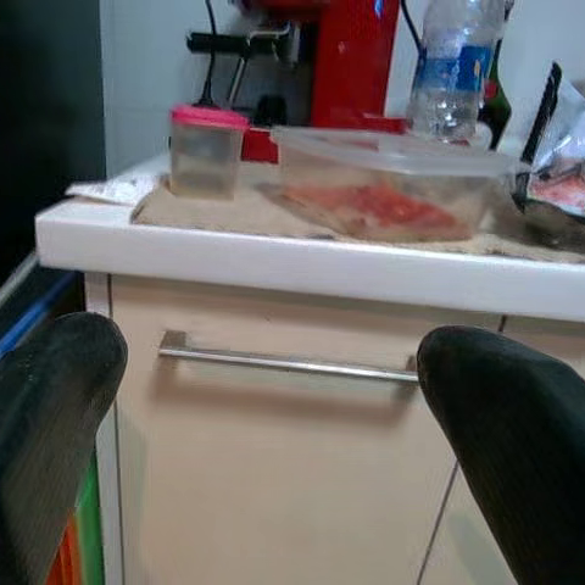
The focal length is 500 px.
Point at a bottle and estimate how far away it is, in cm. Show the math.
Position in the image: (462, 29)
Edge pixels: (418, 59), (488, 72)
Apparent size = √((488 - 418)² + (72 - 59)²) = 71 px
True size ≈ 6.2 cm
Depth = focal length · true size / apparent size = 500 · 6.2 / 71 = 43.7 cm
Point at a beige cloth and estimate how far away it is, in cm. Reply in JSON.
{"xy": [258, 210], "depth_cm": 38.5}
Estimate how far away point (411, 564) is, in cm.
45.0
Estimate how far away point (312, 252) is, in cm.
32.7
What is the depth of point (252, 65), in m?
0.762
